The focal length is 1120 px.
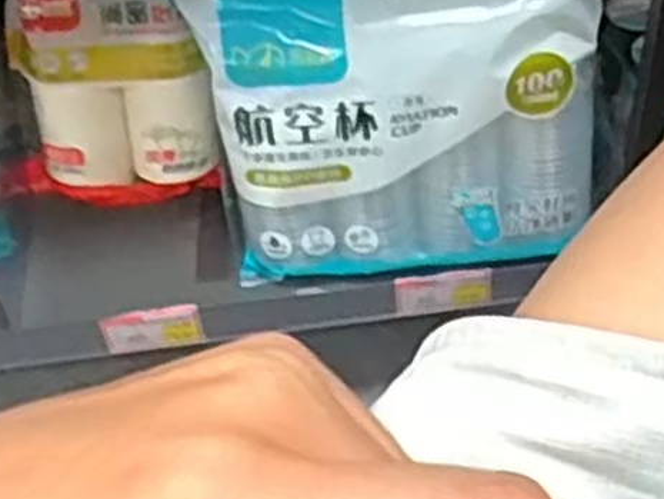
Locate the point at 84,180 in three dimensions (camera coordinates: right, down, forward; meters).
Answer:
(-0.198, -0.054, 0.917)

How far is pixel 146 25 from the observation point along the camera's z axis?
84.3 cm

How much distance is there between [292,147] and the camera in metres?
0.787

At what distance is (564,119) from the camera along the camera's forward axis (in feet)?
2.580

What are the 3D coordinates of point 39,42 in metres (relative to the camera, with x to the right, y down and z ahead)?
(-0.217, -0.152, 0.855)

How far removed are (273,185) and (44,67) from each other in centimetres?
20.1

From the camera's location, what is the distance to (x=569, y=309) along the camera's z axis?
40.5 centimetres

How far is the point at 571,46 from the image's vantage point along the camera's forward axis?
29.42 inches

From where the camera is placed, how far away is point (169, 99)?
0.885 m

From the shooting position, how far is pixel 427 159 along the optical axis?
31.53 inches

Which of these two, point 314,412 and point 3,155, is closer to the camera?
point 314,412

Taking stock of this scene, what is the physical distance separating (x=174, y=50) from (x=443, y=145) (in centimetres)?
22.4

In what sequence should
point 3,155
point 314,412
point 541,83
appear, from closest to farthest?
1. point 314,412
2. point 541,83
3. point 3,155

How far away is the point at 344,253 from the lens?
84.1cm

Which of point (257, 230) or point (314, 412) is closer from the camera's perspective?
point (314, 412)

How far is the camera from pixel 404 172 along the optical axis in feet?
2.616

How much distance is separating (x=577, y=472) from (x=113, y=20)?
570mm

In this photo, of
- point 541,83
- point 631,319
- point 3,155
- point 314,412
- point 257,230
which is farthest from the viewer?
point 3,155

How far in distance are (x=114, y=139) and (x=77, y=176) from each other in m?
0.044

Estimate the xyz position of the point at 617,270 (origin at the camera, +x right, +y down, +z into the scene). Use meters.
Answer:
(0.102, 0.008, 0.398)

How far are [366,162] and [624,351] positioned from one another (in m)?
0.432

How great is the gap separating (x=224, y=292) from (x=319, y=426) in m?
0.712
